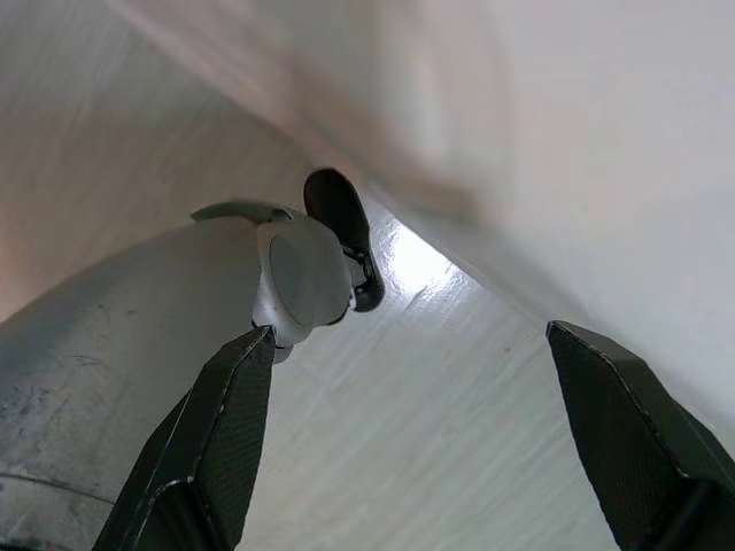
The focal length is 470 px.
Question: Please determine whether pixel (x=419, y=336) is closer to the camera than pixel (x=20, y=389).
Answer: no

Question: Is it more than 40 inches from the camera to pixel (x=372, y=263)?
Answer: no

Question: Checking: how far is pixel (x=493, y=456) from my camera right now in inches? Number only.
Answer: 24.4

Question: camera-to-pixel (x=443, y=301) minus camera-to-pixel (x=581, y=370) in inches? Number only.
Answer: 19.3

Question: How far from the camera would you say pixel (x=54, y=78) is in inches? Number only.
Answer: 23.0

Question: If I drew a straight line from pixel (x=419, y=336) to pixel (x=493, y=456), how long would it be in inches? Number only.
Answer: 7.5

